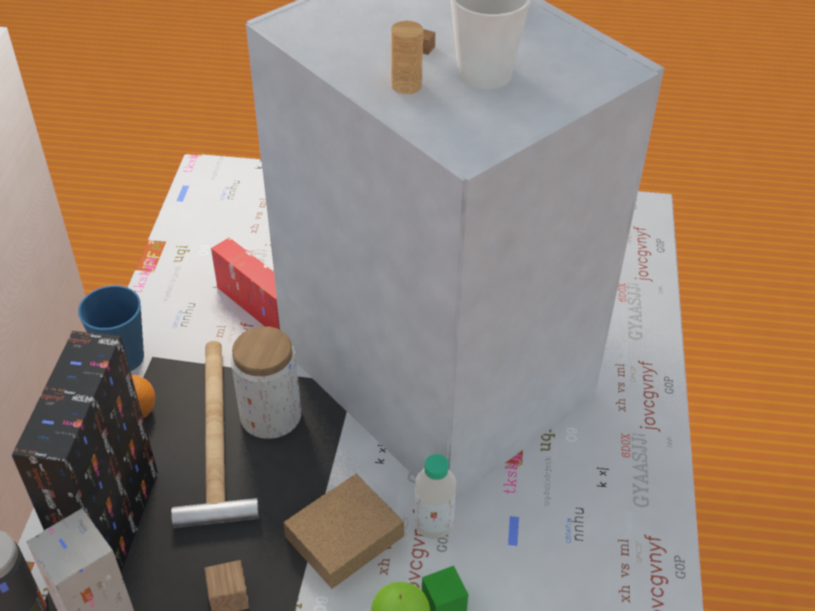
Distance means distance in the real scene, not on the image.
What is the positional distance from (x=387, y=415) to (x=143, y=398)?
0.346 m

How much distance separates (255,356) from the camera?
4.672 ft

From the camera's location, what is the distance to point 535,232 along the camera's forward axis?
3.885 ft

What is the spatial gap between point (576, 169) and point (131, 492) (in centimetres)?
69.0

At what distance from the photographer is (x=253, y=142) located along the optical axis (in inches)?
133.07

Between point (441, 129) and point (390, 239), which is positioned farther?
point (390, 239)

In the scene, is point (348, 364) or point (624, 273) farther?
point (624, 273)

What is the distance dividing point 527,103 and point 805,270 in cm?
211.3

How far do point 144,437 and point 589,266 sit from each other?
61.1 centimetres

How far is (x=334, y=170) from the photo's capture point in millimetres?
1235

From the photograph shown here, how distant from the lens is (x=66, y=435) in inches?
46.09

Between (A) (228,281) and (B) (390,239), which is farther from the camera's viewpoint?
(A) (228,281)

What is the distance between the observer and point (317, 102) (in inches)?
46.77

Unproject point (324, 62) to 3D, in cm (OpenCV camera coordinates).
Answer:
(-9.1, -26.6, 117.9)

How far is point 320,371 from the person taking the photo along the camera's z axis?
1.556m

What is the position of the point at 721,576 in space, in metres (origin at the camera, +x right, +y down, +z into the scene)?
(0.678, 0.587, 2.331)

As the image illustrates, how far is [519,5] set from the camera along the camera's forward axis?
3.682 ft

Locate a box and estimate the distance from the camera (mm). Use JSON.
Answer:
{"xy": [246, 281], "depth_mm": 1625}
